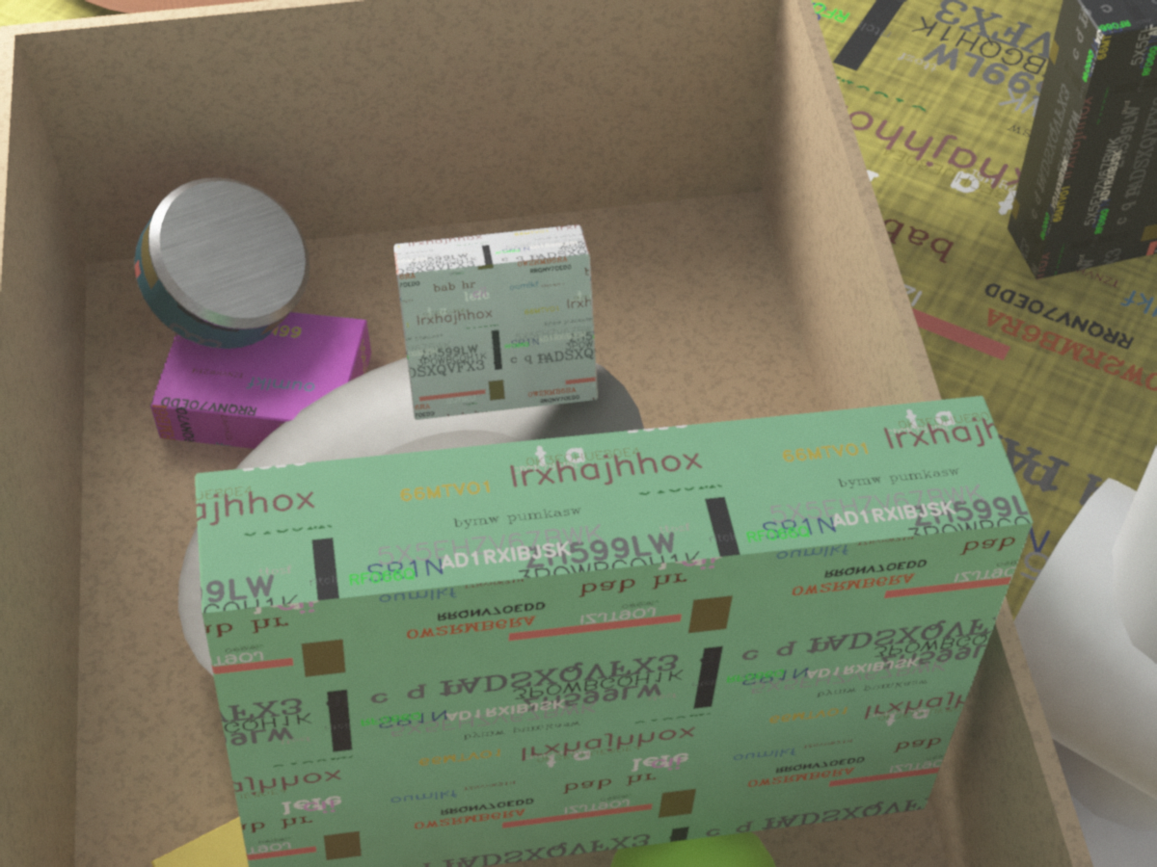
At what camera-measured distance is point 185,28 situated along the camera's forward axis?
3.144 ft

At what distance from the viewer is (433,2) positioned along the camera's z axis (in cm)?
96.7

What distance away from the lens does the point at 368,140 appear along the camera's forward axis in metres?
1.035

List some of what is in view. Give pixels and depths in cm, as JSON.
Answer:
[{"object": "box", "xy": [603, 633], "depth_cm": 65.2}]

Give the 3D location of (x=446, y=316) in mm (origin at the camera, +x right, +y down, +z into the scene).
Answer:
(-59, -53, 865)

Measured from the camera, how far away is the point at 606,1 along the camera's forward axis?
3.223ft

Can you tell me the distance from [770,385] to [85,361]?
14.51 inches

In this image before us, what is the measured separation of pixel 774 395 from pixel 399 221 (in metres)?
0.239

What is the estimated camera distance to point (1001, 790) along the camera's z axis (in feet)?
2.480

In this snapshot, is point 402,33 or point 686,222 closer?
point 402,33

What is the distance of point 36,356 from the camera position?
90.7 cm

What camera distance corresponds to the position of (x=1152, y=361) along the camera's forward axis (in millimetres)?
1034

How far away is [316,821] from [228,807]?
17.1 cm

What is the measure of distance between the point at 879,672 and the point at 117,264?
21.96 inches

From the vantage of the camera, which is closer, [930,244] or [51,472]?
[51,472]

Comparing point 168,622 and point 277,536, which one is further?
point 168,622

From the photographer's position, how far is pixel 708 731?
71.5cm

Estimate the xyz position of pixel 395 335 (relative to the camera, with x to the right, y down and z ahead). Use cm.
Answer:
(-9.9, -5.3, 104.5)
